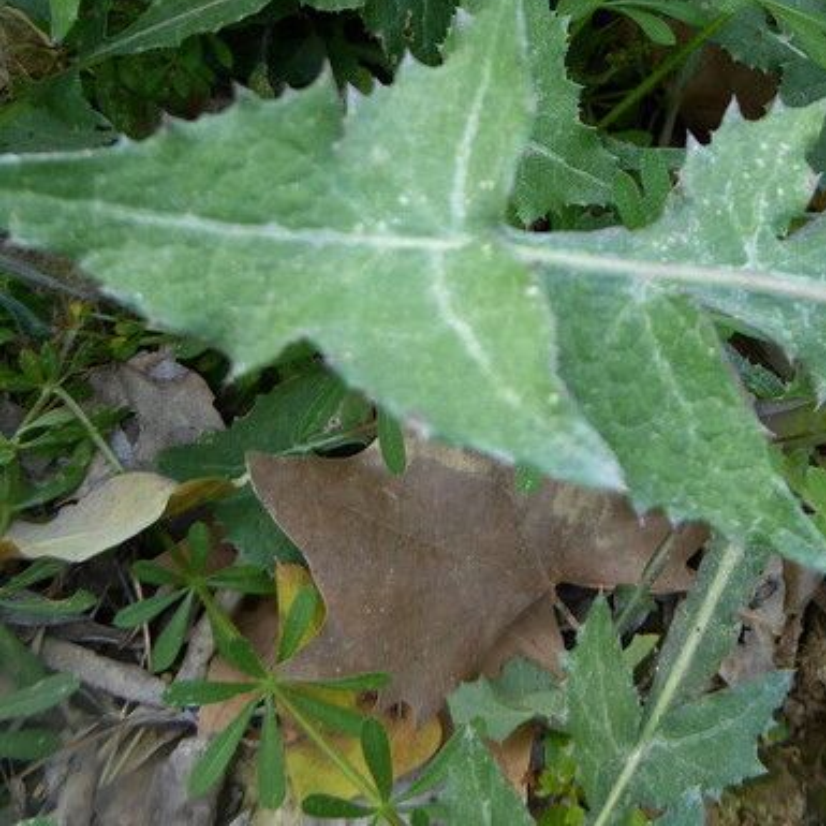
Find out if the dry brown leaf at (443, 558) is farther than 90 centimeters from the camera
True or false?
false

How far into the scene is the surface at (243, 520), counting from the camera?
41.8 centimeters

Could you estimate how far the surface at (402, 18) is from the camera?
46.0 centimeters

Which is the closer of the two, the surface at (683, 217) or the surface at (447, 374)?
the surface at (447, 374)

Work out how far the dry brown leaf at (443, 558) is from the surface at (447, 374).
14.3 centimeters

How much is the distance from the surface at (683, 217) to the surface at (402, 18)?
13.5 centimeters

